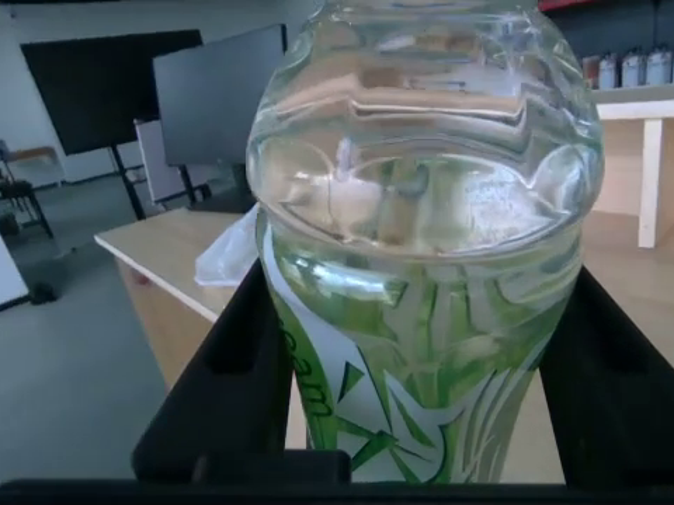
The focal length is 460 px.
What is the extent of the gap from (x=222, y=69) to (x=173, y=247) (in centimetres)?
46.3

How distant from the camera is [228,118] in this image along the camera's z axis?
112.3 cm

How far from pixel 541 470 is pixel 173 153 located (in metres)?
1.330

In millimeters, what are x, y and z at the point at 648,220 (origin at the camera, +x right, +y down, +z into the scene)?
(345, -35, 479)

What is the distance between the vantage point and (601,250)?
1.659 ft

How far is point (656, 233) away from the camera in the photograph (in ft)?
1.583

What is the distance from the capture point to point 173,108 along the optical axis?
1.320 m

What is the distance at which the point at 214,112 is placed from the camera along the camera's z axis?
117.1 cm

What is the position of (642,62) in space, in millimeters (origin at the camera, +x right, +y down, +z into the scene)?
(1190, -744, 1681)

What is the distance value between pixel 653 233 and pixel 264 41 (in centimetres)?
82.3

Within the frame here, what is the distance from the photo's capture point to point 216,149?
119.2 cm

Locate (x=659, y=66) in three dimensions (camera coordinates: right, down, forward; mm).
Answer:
(1231, -713, 1641)

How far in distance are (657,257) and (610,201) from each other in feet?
0.529

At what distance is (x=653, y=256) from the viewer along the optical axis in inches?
18.53

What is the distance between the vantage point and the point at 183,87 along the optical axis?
4.119ft

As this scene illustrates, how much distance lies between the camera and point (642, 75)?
1.698 metres
